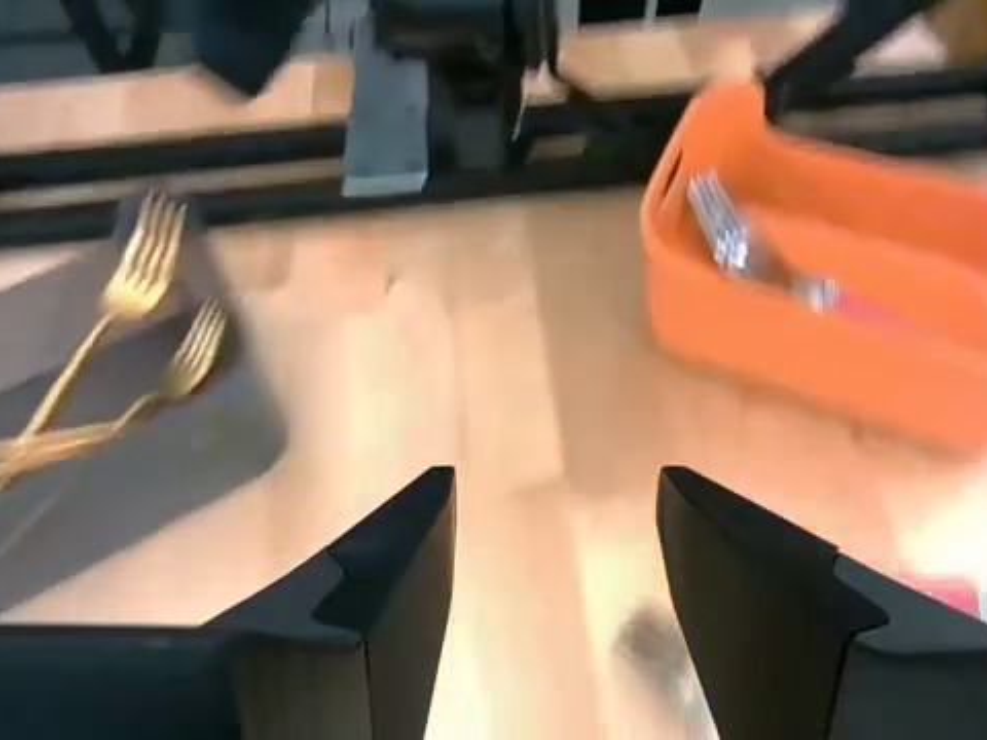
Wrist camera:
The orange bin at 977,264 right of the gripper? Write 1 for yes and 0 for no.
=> 1
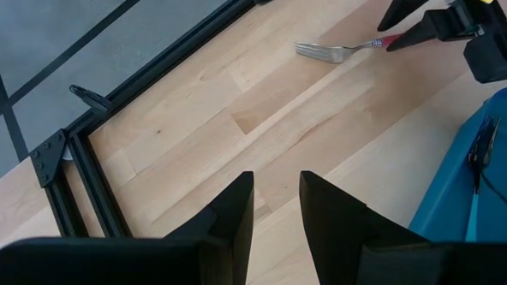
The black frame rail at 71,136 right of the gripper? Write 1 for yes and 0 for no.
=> 0
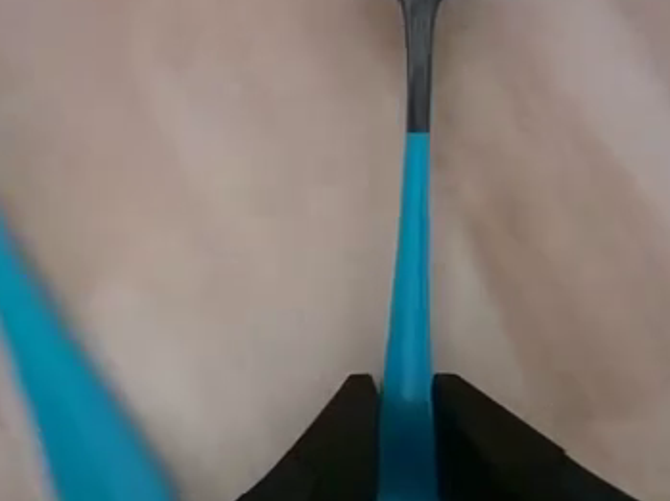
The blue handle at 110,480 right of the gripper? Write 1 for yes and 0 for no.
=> 0
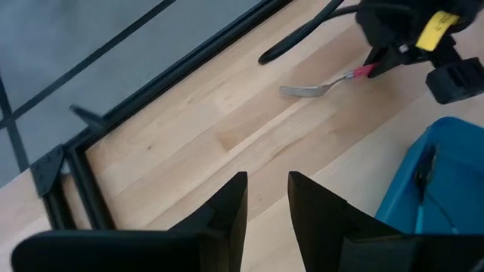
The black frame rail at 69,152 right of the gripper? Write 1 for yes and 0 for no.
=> 0
